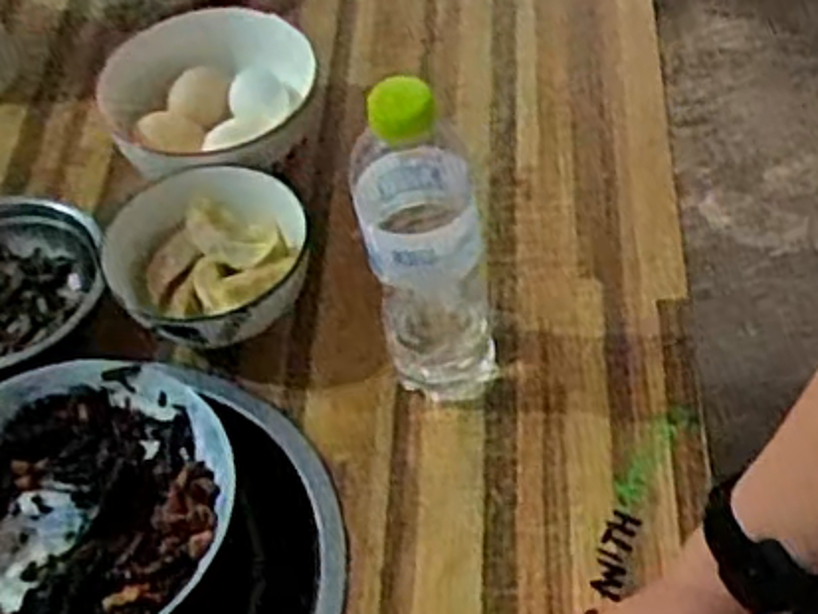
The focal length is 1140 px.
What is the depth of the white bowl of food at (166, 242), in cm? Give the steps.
Opposite edges: (101, 258), (309, 258)
True span ~ 13.6 cm
Span in pixels = 309 - 101 = 208 px
Depth = focal length * true span / span in pixels = 1140 * 13.6 / 208 = 74.5 cm
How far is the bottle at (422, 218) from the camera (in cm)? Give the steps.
Opposite edges: (387, 76), (465, 401)
True span ~ 18.8 cm
Span in pixels = sqrt((465 - 387)**2 + (401 - 76)**2) = 334 px
Depth = focal length * true span / span in pixels = 1140 * 18.8 / 334 = 64.2 cm
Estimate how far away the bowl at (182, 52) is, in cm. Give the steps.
Opposite edges: (95, 90), (316, 90)
True span ~ 15.8 cm
Span in pixels = 316 - 95 = 221 px
Depth = focal length * true span / span in pixels = 1140 * 15.8 / 221 = 81.5 cm
